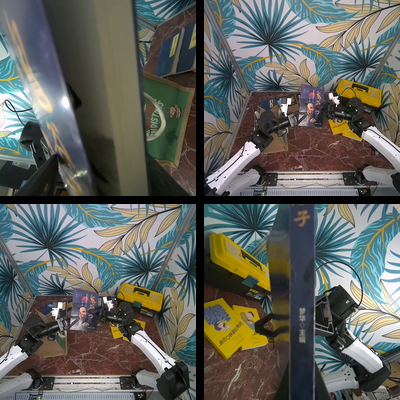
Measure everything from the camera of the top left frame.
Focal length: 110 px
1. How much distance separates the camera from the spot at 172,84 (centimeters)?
36.4 cm
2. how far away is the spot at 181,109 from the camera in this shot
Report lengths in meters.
0.380 m
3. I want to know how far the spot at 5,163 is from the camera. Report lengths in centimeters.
75.6 cm
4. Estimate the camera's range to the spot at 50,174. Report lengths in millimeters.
82 mm
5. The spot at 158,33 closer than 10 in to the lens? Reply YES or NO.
NO
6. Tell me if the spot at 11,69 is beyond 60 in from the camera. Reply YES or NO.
NO
